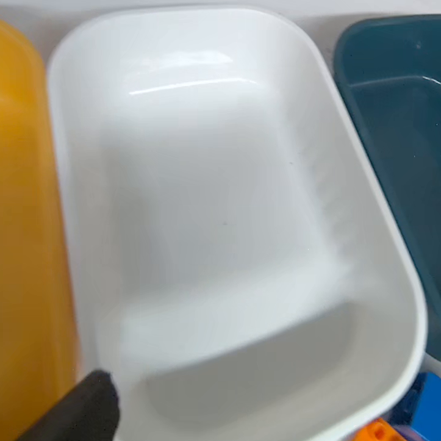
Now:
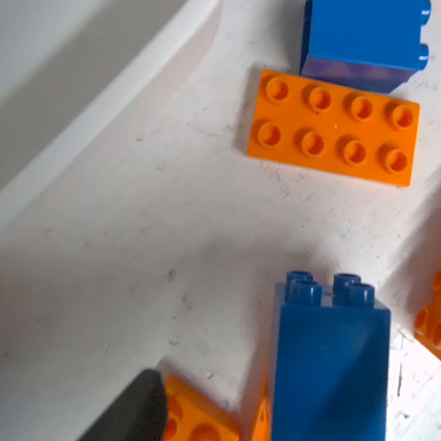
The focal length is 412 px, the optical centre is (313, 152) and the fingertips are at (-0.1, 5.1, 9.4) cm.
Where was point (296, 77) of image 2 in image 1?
[390, 427]
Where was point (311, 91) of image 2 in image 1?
out of view
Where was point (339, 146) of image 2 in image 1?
out of view
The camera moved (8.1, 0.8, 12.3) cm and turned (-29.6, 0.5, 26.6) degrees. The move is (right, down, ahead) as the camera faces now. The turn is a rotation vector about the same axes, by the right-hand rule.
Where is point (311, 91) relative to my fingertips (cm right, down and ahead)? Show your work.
Same point in image 1: out of view, so can't triangulate
Depth ≈ 15.2 cm
Right of the camera ≈ -0.1 cm
Down from the camera ≈ -2.1 cm
From the fingertips = (right, down, depth) − fingertips = (-0.1, -2.1, 15.2) − (-0.1, 5.1, 9.4) = (0.0, -7.2, 5.8) cm
Between the fingers? no
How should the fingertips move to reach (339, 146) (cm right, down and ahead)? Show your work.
Same point in image 1: out of view, so can't triangulate
Depth ≈ 15.6 cm
Right of the camera = (x − centre x) × depth / focal length = (339 − 313) × 15.6 / 412 = 1.0 cm
Down from the camera = (y − centre y) × depth / focal length = (146 − 152) × 15.6 / 412 = -0.2 cm
From the fingertips = (right, down, depth) − fingertips = (1.0, -0.2, 15.6) − (-0.1, 5.1, 9.4) = (1.1, -5.3, 6.2) cm
Between the fingers? no
